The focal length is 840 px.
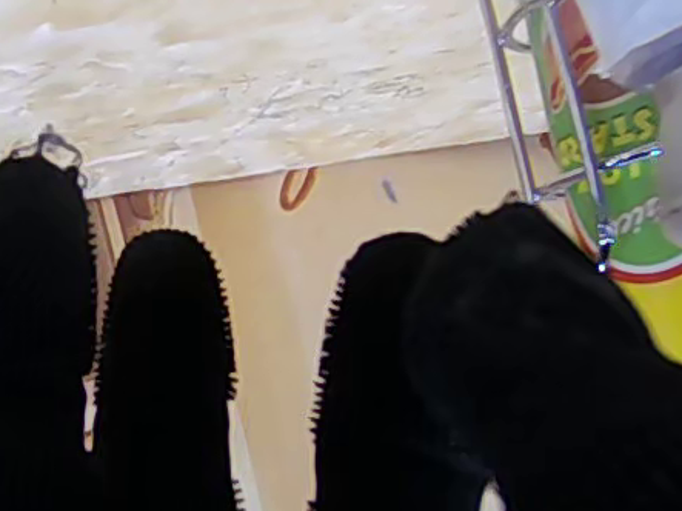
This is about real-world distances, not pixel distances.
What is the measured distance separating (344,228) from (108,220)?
0.12m

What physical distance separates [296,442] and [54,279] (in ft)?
1.09

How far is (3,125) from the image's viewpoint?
0.908ft

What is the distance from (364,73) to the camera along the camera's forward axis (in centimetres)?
32.5

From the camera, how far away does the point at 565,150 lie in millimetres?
199

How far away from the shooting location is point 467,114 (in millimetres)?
430

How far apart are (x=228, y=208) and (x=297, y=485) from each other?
0.14 meters

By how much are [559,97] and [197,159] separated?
0.22 meters

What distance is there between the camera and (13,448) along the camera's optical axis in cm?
7.7

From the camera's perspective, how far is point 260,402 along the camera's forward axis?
0.40m

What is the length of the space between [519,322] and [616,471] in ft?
0.05

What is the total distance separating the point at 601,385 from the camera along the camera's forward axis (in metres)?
0.07

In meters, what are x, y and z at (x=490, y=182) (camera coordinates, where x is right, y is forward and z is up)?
(0.080, 0.505, 0.040)

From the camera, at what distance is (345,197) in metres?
0.46

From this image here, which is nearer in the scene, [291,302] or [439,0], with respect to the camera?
[439,0]

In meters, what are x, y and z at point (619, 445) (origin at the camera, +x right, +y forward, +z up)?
(0.019, 0.065, -0.014)

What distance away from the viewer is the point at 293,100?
1.103ft

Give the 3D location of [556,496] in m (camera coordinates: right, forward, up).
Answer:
(0.016, 0.066, -0.018)
